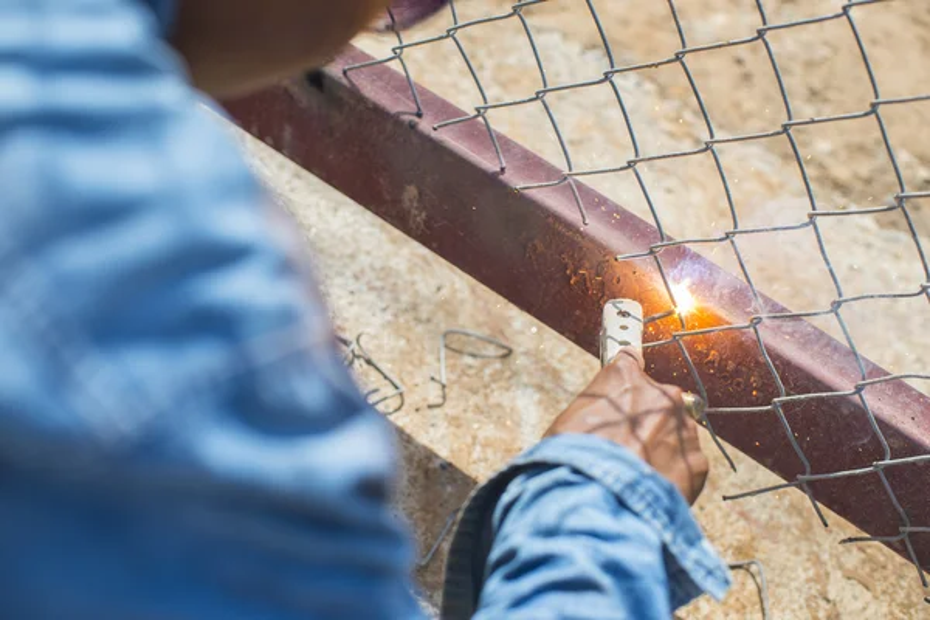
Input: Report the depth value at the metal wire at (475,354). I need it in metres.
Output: The estimated depth of the metal wire at (475,354) from the camera is 1.265 metres.
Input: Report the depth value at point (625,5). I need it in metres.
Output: The estimated depth of point (625,5) from the camera is 1.629 metres.
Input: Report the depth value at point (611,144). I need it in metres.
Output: The estimated depth of point (611,144) from the camera is 1.489 metres.
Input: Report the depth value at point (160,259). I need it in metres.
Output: The estimated depth of point (160,259) from the camera is 0.521 metres.
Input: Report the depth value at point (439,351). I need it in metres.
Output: The estimated depth of point (439,351) from the camera is 1.262 metres.
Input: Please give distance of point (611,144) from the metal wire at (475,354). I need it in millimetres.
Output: Taking depth into account, point (611,144) and the metal wire at (475,354) are 322 millimetres apart.
